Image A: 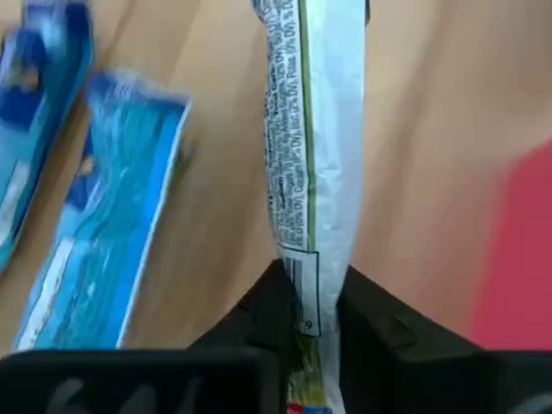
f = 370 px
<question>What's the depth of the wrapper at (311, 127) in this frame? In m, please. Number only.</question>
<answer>0.076</answer>
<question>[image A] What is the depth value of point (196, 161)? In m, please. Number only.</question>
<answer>0.133</answer>
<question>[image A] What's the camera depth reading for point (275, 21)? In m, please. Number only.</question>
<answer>0.078</answer>
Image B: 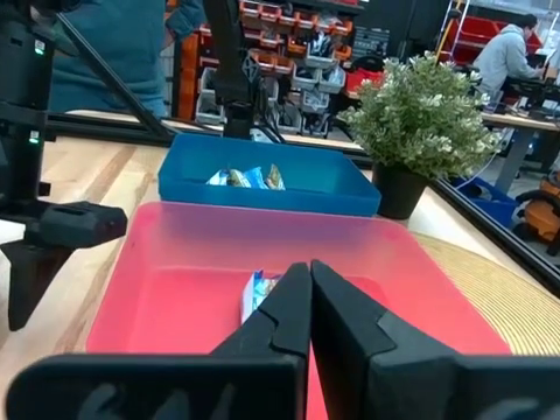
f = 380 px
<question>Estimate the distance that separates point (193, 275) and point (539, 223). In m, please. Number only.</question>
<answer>2.614</answer>
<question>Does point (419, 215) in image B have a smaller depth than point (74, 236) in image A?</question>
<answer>No</answer>
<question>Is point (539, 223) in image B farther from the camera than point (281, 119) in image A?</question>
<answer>Yes</answer>
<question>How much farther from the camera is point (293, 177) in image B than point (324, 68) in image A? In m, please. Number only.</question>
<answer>0.497</answer>
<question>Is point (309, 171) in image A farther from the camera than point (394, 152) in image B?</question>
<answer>No</answer>
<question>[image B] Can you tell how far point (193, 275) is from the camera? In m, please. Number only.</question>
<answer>0.357</answer>
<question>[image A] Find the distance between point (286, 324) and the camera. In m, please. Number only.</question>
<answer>0.069</answer>
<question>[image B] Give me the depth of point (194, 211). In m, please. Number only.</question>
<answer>0.344</answer>
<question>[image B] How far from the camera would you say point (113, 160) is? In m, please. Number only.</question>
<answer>0.573</answer>
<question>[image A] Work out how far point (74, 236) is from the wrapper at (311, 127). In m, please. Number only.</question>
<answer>0.079</answer>
